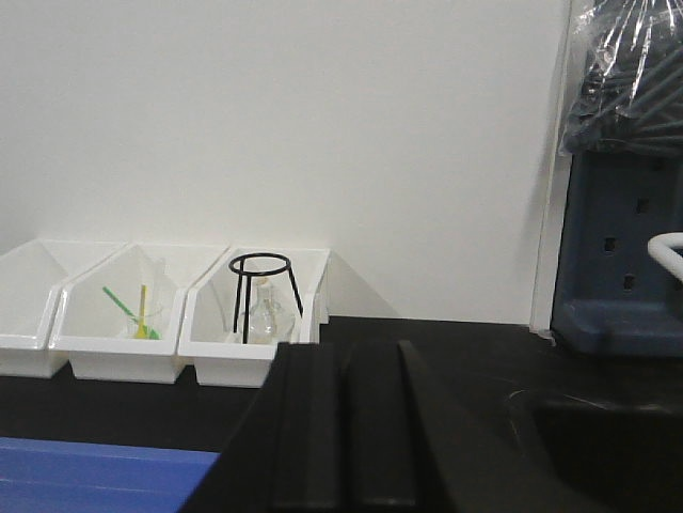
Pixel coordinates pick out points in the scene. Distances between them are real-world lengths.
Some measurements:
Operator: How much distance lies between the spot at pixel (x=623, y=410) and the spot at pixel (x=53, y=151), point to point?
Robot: Somewhere around 84.8 centimetres.
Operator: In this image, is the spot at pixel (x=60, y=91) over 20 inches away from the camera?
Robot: Yes
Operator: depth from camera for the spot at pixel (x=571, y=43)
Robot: It's about 68.5 centimetres away.
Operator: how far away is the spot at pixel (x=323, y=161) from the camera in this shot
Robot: 77.1 centimetres from the camera.
